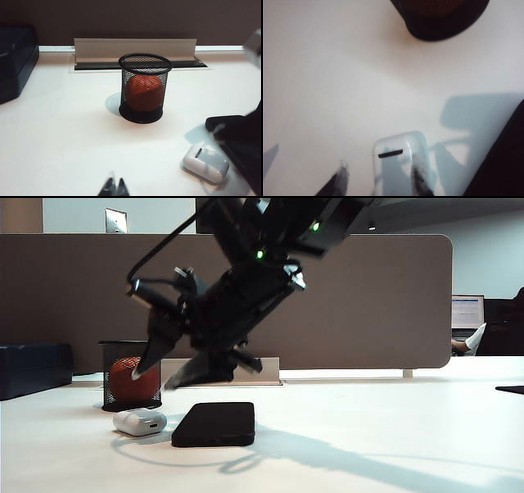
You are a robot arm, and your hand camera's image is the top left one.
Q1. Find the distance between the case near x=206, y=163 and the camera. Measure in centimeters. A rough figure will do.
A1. Maybe 27 cm.

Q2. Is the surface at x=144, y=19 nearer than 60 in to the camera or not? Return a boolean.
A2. True

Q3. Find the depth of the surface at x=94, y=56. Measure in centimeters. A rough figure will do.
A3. It's roughly 62 cm from the lens.

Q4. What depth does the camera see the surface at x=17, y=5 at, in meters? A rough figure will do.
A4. Looks like 0.55 m.

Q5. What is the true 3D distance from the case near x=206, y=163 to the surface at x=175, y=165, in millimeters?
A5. Approximately 42 mm.

